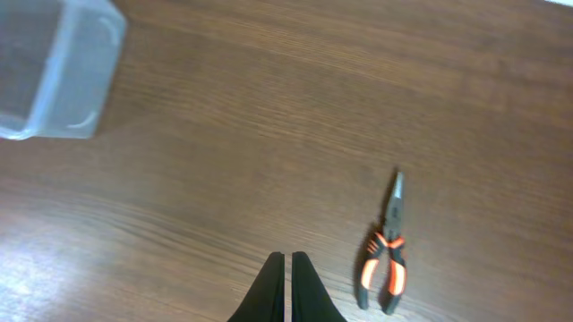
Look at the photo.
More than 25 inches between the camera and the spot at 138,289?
no

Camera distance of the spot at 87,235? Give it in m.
about 0.368 meters

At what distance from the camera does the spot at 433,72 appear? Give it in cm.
about 36.1 centimeters

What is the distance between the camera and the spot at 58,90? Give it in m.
about 0.285 meters

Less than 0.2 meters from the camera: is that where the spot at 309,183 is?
no

